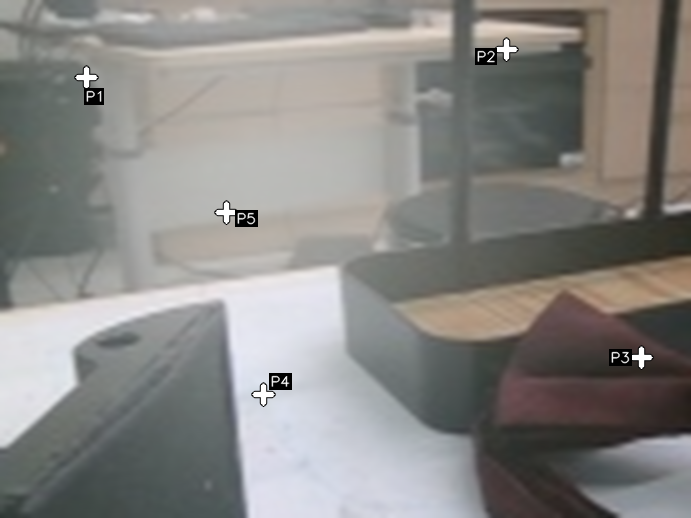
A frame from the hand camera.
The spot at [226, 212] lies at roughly 1.95 m from the camera.
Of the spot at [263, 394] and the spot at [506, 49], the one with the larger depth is the spot at [506, 49].
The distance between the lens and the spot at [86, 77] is 2.70 m.
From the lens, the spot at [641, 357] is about 0.26 m away.
